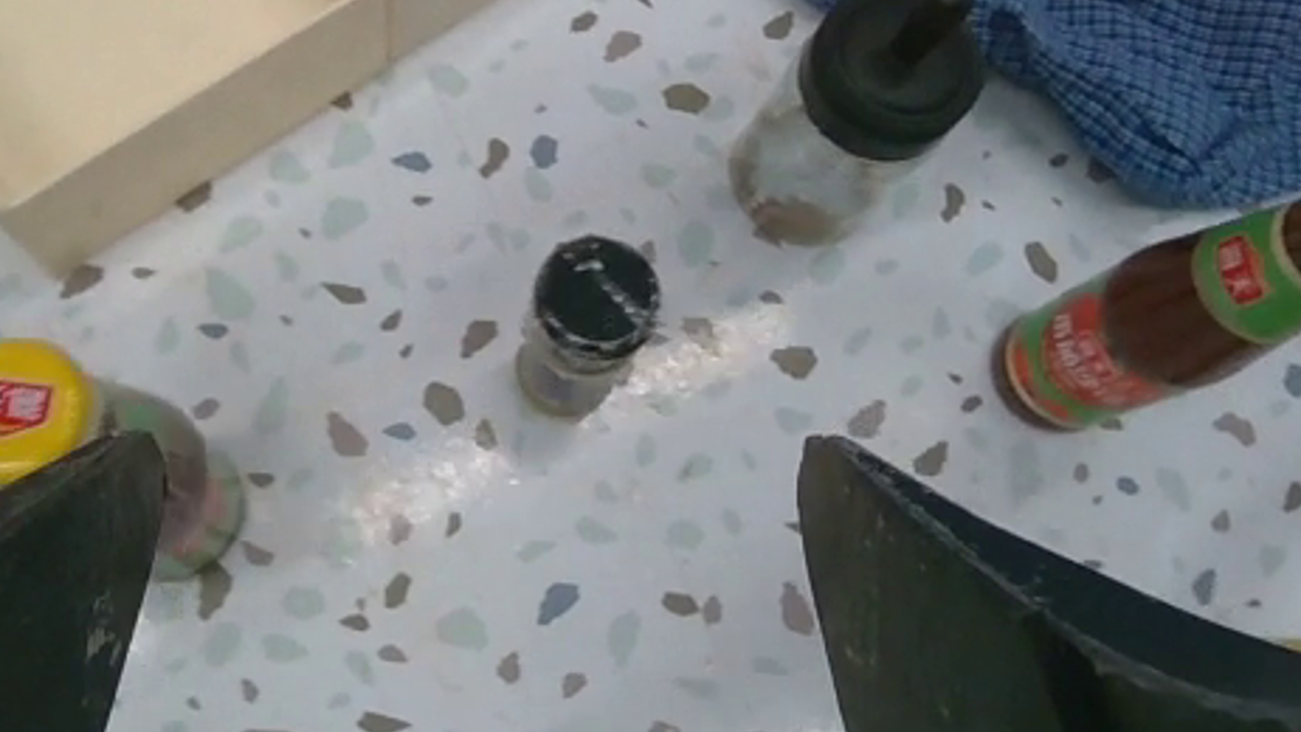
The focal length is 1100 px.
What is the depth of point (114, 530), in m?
0.13
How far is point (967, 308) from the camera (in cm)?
48.1
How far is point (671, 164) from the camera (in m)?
0.49
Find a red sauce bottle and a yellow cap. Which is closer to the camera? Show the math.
Red sauce bottle: pixel (1206, 299), depth: about 35.2 cm
Yellow cap: pixel (18, 404), depth: about 23.7 cm
Comparison: 23.7 < 35.2
Answer: yellow cap
